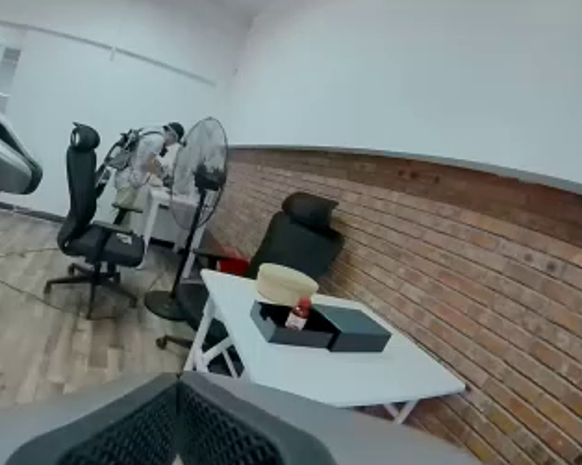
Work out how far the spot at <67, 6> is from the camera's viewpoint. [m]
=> 1.991
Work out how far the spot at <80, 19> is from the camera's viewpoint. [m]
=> 2.123
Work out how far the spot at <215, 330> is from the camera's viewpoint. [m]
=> 1.389
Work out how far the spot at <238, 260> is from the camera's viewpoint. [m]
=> 2.101
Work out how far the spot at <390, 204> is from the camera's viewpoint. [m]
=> 1.443
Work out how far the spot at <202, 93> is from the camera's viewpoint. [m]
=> 3.133
